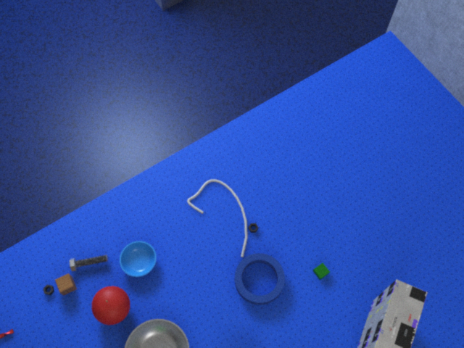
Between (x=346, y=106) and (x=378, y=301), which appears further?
(x=346, y=106)

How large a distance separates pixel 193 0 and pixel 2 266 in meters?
1.477

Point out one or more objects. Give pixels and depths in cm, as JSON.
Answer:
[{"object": "bolt", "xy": [87, 262], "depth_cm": 119.1}, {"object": "block", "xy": [321, 271], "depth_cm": 118.5}]

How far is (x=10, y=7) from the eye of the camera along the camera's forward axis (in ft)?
7.539

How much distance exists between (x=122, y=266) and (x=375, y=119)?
0.694 metres

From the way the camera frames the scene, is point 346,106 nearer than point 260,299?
No

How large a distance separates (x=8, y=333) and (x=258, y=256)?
540mm

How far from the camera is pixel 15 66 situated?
2176mm

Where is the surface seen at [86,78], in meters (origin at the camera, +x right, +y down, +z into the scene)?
(-0.563, -0.369, 2.151)

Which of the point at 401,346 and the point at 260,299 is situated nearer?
the point at 401,346

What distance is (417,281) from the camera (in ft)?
3.900

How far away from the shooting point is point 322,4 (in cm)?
229.7

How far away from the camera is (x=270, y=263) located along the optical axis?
3.882ft

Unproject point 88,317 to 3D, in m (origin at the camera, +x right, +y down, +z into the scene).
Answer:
(-0.301, 0.299, 1.161)

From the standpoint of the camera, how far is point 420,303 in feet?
3.227

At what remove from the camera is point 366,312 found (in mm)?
1163

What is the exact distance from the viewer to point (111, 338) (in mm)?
1143

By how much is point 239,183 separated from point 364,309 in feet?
1.275
